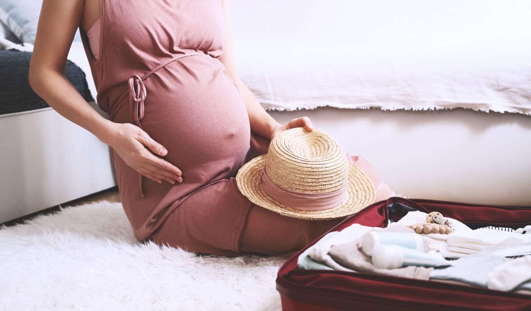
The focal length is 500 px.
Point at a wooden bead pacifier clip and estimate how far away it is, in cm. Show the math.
Location: (434, 224)
Edges: (409, 226), (453, 224)
Size in pixels = sqrt((453 - 409)^2 + (226 - 224)^2) = 44 px
Real size ≈ 9.2 cm
Distance = focal length * real size / size in pixels = 500 * 9.2 / 44 = 104.5 cm
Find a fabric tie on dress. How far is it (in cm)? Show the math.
Location: (137, 106)
Edges: (136, 74), (142, 196)
Size in pixels = sqrt((142 - 136)^2 + (196 - 74)^2) = 122 px
Real size ≈ 28.4 cm
Distance = focal length * real size / size in pixels = 500 * 28.4 / 122 = 116.4 cm
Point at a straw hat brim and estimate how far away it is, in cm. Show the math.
Location: (346, 207)
Edges: (238, 186), (374, 200)
Size in pixels = sqrt((374 - 238)^2 + (200 - 186)^2) = 137 px
Real size ≈ 32.6 cm
Distance = focal length * real size / size in pixels = 500 * 32.6 / 137 = 119.0 cm
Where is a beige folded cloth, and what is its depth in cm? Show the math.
Location: (365, 261)
Edges: (329, 251), (432, 269)
Size in pixels = sqrt((432 - 329)^2 + (269 - 251)^2) = 105 px
Real size ≈ 18.4 cm
Distance = focal length * real size / size in pixels = 500 * 18.4 / 105 = 87.6 cm
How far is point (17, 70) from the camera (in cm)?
147.2
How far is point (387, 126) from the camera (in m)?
1.55
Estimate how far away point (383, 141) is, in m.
1.56
